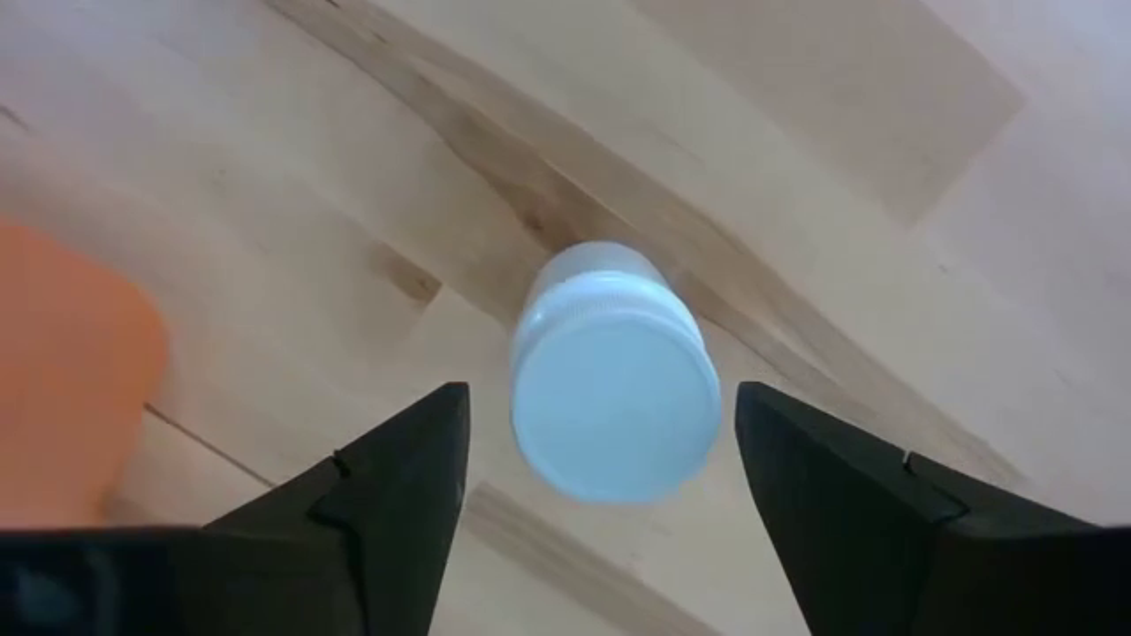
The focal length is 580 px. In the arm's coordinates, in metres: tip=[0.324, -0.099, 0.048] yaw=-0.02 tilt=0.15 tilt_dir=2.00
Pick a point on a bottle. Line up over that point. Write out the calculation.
Bottle: at (615, 375)
Going straight down, the gripper lands at: (617, 415)
Offset right in the picture ~ -0.001 m
Offset up in the picture ~ 0.011 m
Picture right, in the arm's axes = (cos(yaw), sin(yaw)) = (cos(-0.02), sin(-0.02)) = (1.000, -0.020)
Picture up, in the arm's axes = (-sin(yaw), cos(yaw)) = (0.020, 1.000)
Move = offset right * picture right + offset up * picture up = -0.001 * (1.000, -0.020) + 0.011 * (0.020, 1.000) = (-0.001, 0.011) m
New position = tip + move = (0.324, -0.099) + (-0.001, 0.011) = (0.323, -0.088) m
Distance to move = sqrt((-0.001)**2 + 0.011**2) = 0.011 m
Lined up before moving (within 0.02 m)? 0.011 < 0.02, so yes
